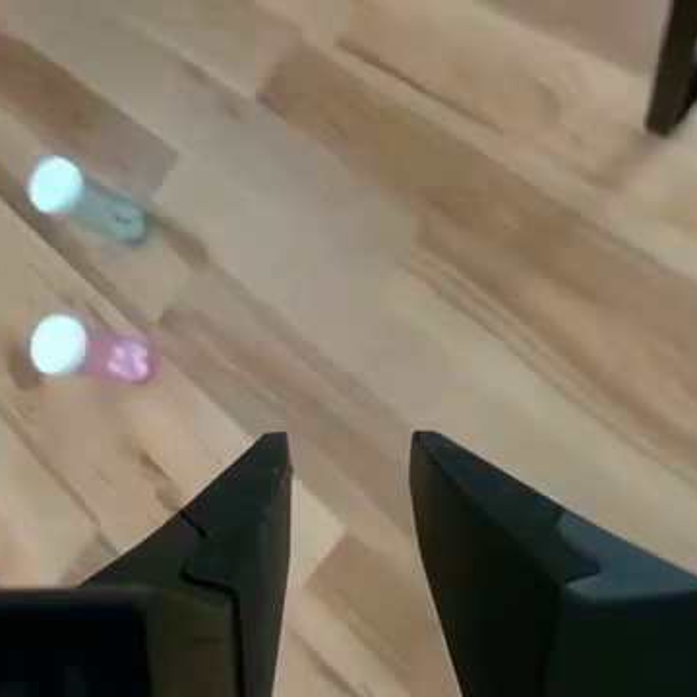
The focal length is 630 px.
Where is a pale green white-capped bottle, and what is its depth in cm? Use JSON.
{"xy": [68, 196], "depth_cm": 28.4}
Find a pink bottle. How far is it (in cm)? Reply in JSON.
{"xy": [74, 349], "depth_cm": 26.9}
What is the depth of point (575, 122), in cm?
26.4
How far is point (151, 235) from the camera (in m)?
0.338
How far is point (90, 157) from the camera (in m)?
0.363
